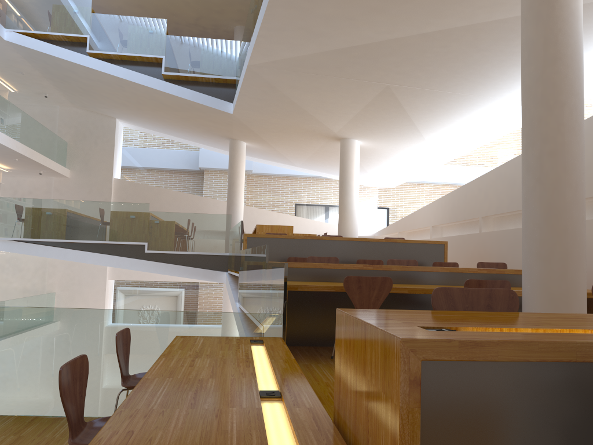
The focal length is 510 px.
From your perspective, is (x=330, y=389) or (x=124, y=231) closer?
(x=330, y=389)

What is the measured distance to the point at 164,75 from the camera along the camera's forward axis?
10.4 m

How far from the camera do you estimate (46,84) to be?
12560 mm

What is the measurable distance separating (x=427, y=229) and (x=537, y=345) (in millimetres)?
10668

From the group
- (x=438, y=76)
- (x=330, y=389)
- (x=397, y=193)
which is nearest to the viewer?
(x=330, y=389)

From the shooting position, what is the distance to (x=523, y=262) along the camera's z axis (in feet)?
12.6

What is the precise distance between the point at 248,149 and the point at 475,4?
31.0 ft

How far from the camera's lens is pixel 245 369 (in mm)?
2593

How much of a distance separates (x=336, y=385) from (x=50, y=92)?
13.6 metres

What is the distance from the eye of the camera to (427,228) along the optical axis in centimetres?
1145

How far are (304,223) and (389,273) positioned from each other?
9.92 metres

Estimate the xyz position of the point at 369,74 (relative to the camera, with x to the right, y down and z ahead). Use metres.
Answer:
(1.01, -2.05, 7.10)

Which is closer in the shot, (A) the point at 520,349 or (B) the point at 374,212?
(A) the point at 520,349

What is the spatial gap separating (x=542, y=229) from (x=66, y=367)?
125 inches

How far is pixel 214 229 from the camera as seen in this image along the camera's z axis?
33.4 ft

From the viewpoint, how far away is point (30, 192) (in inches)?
555

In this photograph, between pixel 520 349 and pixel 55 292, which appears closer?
pixel 520 349

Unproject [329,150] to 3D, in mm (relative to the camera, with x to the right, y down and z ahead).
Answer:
(797, -1712, 12294)

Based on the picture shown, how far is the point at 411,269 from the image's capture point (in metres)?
5.04

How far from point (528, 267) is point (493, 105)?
15.5ft

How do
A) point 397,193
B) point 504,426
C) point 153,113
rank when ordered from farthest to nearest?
1. point 397,193
2. point 153,113
3. point 504,426

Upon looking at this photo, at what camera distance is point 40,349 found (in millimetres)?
3699

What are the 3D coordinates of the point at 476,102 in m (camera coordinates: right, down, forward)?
(2.72, -1.81, 7.76)
